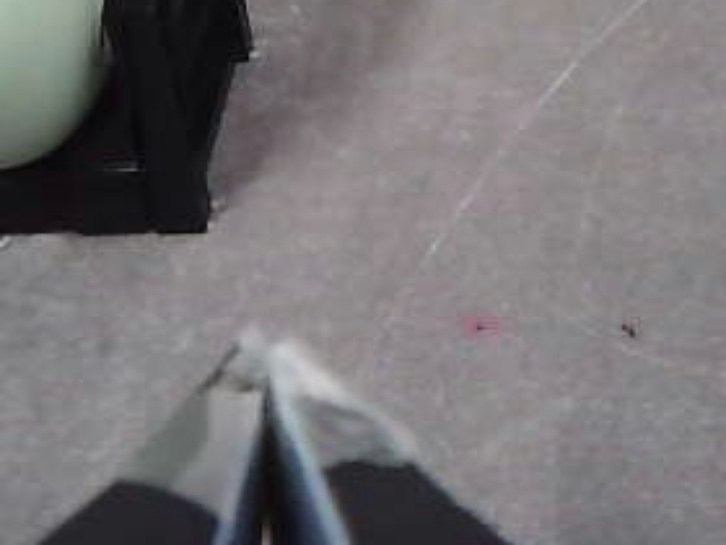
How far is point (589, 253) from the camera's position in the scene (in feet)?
1.088

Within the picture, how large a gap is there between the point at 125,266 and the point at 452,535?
27.2cm

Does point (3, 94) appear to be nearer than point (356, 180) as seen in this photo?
Yes

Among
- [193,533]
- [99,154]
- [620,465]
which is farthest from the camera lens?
[99,154]

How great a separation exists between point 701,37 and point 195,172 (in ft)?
0.611

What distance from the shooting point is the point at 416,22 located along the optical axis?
44.7 cm

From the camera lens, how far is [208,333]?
1.064 feet

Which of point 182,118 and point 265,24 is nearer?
point 182,118

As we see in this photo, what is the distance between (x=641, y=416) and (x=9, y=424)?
0.521 feet

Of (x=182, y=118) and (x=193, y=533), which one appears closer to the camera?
(x=193, y=533)

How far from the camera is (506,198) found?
1.163ft

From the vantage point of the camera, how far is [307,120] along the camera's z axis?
1.316 feet

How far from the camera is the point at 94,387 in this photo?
313mm

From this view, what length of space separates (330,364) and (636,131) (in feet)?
0.438

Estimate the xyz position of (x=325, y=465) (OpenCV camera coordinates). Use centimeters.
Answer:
(-0.3, 1.6, 10.1)

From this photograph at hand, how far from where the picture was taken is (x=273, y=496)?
11.7cm

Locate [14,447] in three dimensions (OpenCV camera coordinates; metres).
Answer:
(-0.089, 0.045, 0.299)

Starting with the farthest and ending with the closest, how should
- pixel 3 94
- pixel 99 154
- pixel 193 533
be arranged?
pixel 99 154 > pixel 3 94 > pixel 193 533

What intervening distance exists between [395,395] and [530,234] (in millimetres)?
71

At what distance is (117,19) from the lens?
31.6 cm

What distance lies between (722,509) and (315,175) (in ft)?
0.543

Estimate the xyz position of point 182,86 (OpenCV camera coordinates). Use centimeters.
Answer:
(-5.4, -5.6, 34.7)

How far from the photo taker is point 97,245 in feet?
1.183
